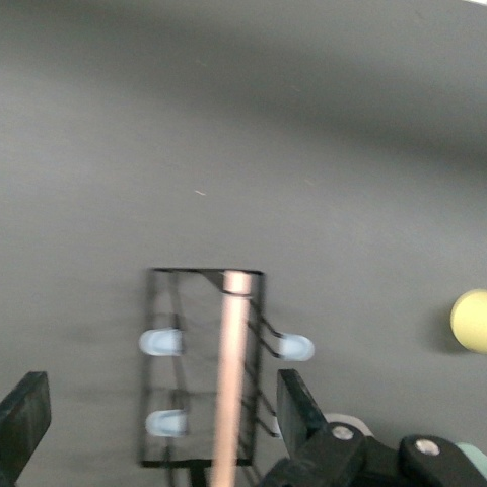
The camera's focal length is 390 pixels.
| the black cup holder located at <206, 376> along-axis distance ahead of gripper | 28.8 cm |
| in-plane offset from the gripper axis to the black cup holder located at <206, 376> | right by 3.0 cm, down by 11.5 cm |
